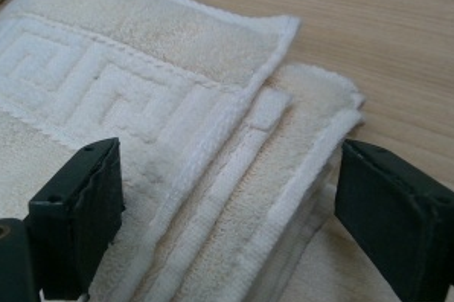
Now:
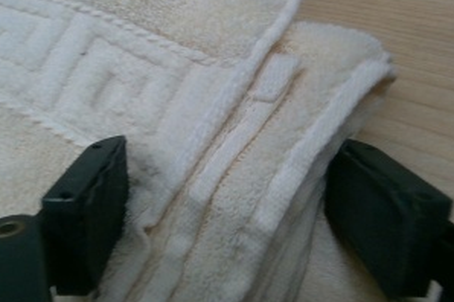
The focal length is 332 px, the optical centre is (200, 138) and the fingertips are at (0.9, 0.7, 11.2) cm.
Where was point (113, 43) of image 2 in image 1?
[123, 68]
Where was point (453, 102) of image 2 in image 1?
[414, 136]
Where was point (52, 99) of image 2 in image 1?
[65, 116]
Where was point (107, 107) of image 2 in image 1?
[113, 123]
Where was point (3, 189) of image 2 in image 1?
[11, 197]
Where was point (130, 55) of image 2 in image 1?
[137, 77]
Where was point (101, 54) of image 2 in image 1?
[111, 77]
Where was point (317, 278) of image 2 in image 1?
[301, 293]
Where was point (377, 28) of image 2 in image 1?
[353, 66]
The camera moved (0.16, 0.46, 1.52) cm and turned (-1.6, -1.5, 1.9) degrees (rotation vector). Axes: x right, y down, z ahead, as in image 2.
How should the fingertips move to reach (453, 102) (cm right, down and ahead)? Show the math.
Same point in image 1: (414, 136)
Lens distortion: small
Corrected for the turn = (414, 136) rotated by (1.6, 1.5, -1.9) degrees = (426, 119)
Parallax in x = 426 - 453 = -27 px
Pixels from centre = 426 - 200 = 226 px
Depth = (focal length * move right - pixels from centre * move ahead) / parallax = (332 * 0.16 - 226 * 1.52) / (-27) = (53.12 - 343.52) / (-27) = -290.4 / (-27) = 10.8 cm
Right of the camera = (x - centre x) * depth / focal length = (453 - 200) * 10.8 / 332 = 8.2 cm
Down from the camera = (y - centre y) * depth / focal length = (102 - 138) * 10.8 / 332 = -1.2 cm
From the fingertips = (right, down, depth) - fingertips = (8.2, -1.2, 10.8) - (0.9, 0.7, 11.2) = (7.3, -1.9, -0.4) cm
Would closing now pinch that exact spot? no
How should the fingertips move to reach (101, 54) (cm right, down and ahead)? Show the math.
Same point in image 1: (111, 77)
Lens distortion: small
Corrected for the turn = (111, 77) rotated by (1.6, 1.5, -1.9) degrees = (118, 71)
Parallax in x = 118 - 101 = 17 px
Pixels from centre = 118 - 200 = -82 px
Depth = (focal length * move right - pixels from centre * move ahead) / parallax = (332 * 0.16 - (-82) * 1.52) / 17 = (53.12 - (-124.64)) / 17 = 177.76 / 17 = 10.5 cm
Right of the camera = (x - centre x) * depth / focal length = (101 - 200) * 10.5 / 332 = -3.1 cm
Down from the camera = (y - centre y) * depth / focal length = (54 - 138) * 10.5 / 332 = -2.7 cm
From the fingertips = (right, down, depth) - fingertips = (-3.1, -2.7, 10.5) - (0.9, 0.7, 11.2) = (-4.0, -3.4, -0.7) cm
Would closing now pinch that exact spot? no
